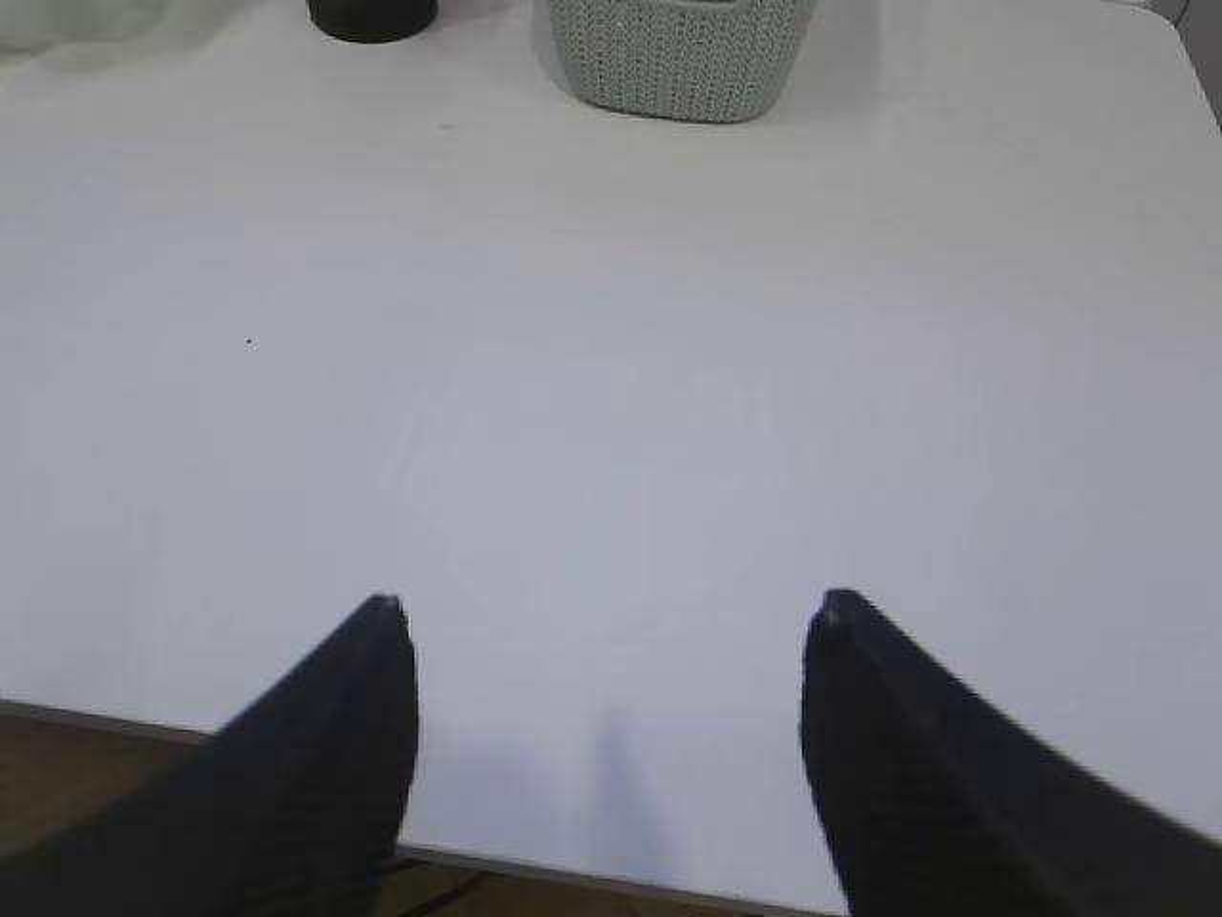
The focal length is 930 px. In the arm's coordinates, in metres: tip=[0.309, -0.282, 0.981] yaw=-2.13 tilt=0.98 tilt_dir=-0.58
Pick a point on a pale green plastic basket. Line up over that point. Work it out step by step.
Pale green plastic basket: pixel (663, 58)
Going straight down, the gripper lands at: (572, 850)
Error right in the image ≈ 0.047 m
Error up in the image ≈ 0.383 m
Image right, in the arm's axes = (cos(yaw), sin(yaw)) = (cos(-2.13), sin(-2.13)) = (-0.531, -0.848)
Image up, in the arm's axes = (-sin(yaw), cos(yaw)) = (0.848, -0.531)
Move = error right × image right + error up × image up = 0.047 × (-0.531, -0.848) + 0.383 × (0.848, -0.531) = (0.300, -0.243) m
New position = tip + move = (0.309, -0.282) + (0.300, -0.243) = (0.609, -0.525) m
Distance to move = √(0.300² + (-0.243)²) = 0.386 m
Lined up to begin with (within 0.02 m)? 0.386 ≥ 0.02, so no
